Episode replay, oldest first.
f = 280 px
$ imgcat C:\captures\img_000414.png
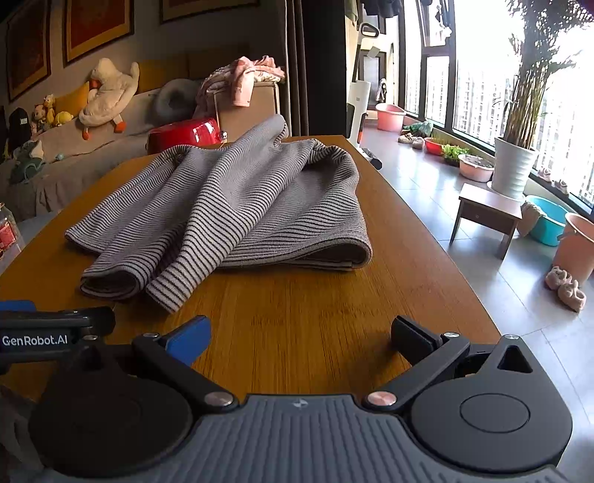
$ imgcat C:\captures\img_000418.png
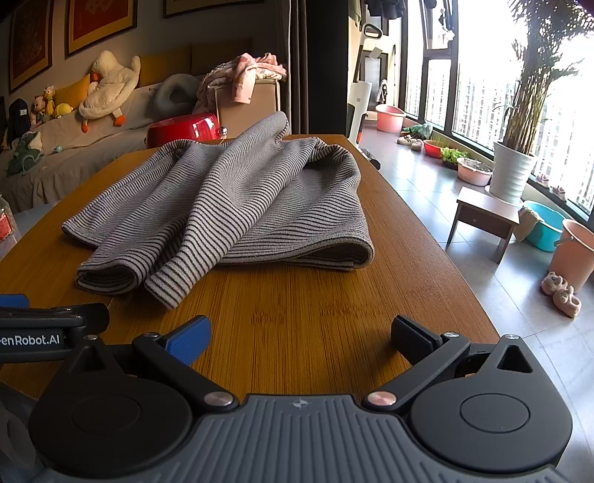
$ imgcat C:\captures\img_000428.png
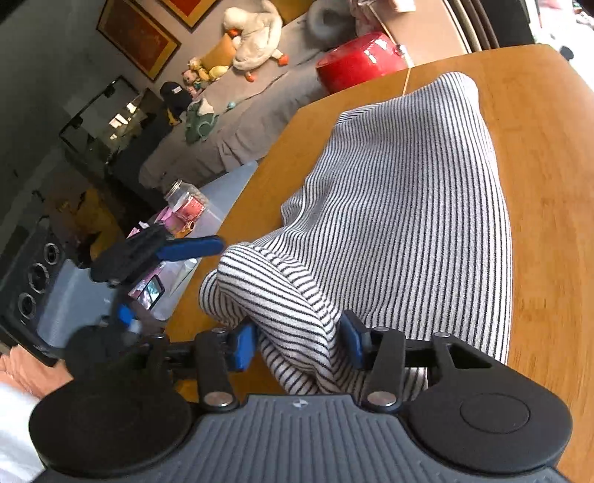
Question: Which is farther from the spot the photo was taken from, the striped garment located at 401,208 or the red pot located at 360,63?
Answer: The red pot is more distant.

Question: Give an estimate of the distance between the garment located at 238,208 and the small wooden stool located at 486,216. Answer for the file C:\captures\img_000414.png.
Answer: That's roughly 1.229 meters.

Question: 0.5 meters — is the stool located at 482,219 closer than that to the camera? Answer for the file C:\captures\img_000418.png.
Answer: No

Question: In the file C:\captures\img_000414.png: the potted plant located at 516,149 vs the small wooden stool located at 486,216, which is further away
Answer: The potted plant, it's more distant.

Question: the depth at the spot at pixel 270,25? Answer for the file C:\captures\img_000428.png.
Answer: About 1.290 meters.

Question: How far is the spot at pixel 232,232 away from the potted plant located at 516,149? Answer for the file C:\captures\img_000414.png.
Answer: It comes to 1.816 meters.

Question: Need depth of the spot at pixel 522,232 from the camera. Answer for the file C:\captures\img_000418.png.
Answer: Somewhere near 1.183 meters.

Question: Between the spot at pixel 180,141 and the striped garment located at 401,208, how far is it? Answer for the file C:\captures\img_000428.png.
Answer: About 2.526 meters apart.

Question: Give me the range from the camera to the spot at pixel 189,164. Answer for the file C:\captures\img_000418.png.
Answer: Depth: 0.329 meters.

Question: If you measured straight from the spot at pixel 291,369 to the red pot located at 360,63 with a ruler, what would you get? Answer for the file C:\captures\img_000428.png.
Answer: That's roughly 0.718 meters.

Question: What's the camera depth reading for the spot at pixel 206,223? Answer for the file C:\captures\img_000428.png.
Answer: It's 0.838 meters away.

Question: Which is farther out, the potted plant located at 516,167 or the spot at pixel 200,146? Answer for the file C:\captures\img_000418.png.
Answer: That's the potted plant located at 516,167.

